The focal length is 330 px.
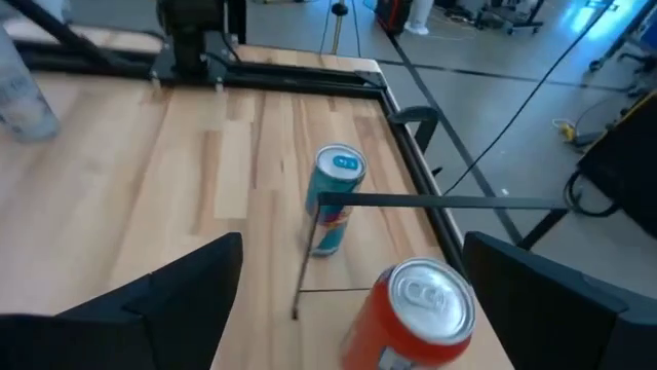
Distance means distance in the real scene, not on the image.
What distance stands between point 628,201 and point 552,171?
0.409 m

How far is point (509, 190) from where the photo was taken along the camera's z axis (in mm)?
1904

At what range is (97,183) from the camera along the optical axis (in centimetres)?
41.5

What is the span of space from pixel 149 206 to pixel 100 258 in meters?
0.080

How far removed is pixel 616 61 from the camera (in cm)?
369.3

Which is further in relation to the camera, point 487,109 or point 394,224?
point 487,109

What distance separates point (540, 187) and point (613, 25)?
3.418 meters

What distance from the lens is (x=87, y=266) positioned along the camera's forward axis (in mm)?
340

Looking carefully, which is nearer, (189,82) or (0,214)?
(0,214)

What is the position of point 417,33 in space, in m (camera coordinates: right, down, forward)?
(0.950, -1.596, 3.443)

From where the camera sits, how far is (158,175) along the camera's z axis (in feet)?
1.450

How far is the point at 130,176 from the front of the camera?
43.2 centimetres

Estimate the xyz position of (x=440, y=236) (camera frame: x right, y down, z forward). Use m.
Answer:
(0.152, 0.068, 0.440)

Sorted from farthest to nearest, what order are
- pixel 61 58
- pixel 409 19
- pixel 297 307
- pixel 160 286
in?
1. pixel 409 19
2. pixel 61 58
3. pixel 297 307
4. pixel 160 286

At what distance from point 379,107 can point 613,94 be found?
12.328ft

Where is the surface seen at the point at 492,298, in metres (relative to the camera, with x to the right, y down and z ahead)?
(0.046, 0.031, 0.092)

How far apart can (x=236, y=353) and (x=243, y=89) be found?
463mm

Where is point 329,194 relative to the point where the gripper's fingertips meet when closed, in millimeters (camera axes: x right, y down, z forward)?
(-9, -13, 115)

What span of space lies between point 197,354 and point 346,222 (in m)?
0.293

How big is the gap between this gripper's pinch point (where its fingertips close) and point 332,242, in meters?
0.273

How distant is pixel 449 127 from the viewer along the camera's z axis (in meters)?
2.239

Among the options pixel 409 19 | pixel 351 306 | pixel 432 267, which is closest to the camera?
pixel 432 267

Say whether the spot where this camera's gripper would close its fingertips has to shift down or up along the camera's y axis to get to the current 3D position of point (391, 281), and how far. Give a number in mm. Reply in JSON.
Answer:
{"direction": "down", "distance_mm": 39}

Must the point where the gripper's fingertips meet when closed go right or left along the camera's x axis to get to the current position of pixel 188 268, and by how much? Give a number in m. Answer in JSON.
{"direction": "left", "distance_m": 0.042}

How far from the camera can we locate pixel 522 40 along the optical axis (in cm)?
389.9

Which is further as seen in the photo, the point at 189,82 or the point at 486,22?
the point at 486,22

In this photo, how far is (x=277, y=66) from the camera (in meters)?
0.667
